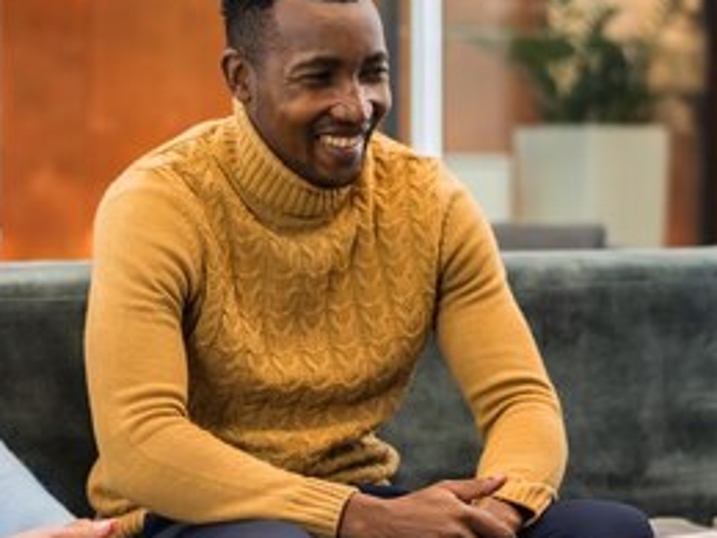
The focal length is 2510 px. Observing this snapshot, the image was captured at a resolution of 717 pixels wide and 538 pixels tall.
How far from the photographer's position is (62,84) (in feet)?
29.2

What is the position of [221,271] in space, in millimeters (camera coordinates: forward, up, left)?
(2996, -3, 163)

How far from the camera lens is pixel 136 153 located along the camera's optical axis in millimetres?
9033

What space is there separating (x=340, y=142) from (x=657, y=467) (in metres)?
1.00

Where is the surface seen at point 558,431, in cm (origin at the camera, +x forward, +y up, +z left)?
(311, -20, -25)

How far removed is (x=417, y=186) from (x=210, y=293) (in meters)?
0.34

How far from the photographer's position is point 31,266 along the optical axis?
10.9 ft

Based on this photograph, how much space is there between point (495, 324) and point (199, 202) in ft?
1.36

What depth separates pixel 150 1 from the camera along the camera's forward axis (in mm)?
9030

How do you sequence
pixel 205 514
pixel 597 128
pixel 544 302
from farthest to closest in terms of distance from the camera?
1. pixel 597 128
2. pixel 544 302
3. pixel 205 514

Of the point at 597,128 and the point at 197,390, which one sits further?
the point at 597,128

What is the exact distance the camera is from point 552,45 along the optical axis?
9360 millimetres

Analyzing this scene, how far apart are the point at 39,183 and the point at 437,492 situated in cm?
620

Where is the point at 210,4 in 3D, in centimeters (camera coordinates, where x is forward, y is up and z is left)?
(916, 97, 54)

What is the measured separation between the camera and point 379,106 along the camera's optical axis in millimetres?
3037

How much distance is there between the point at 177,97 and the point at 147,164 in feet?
19.6

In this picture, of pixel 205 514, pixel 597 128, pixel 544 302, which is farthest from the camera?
pixel 597 128

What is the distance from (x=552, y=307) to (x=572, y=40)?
5.83 meters

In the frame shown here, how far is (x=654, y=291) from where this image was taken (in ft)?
12.2

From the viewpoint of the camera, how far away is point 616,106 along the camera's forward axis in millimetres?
9476

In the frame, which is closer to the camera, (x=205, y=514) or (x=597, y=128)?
(x=205, y=514)

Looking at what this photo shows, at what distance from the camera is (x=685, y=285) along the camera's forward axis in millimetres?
3767

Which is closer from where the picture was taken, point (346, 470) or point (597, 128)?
point (346, 470)
